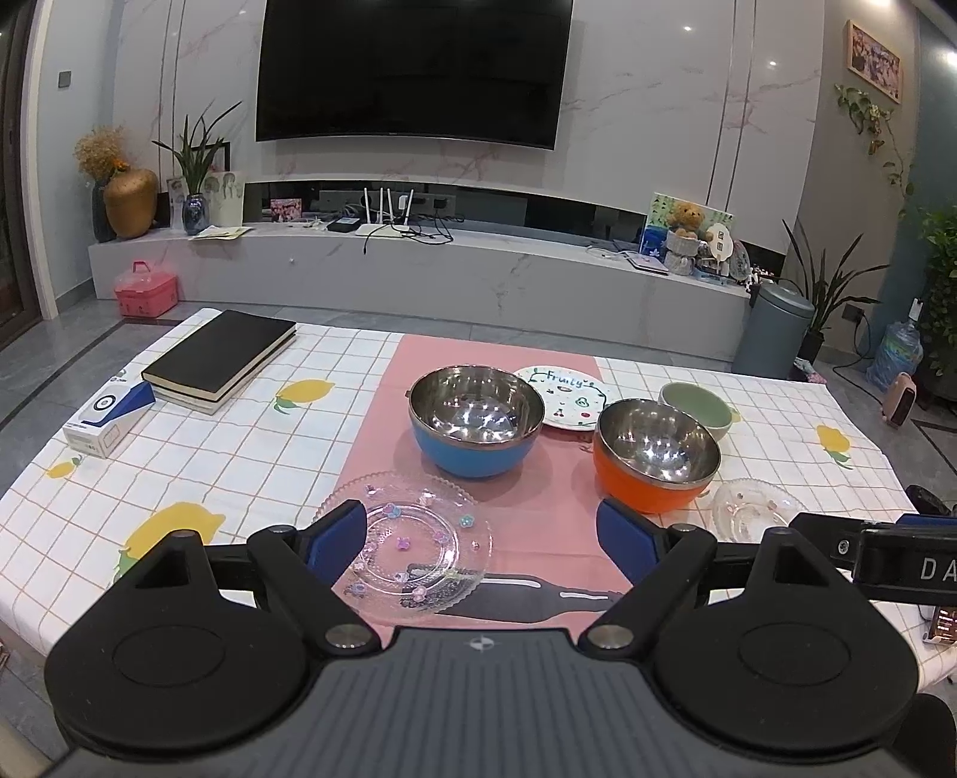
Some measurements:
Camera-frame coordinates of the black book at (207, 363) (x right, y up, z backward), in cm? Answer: (-36.3, 4.8, -51.8)
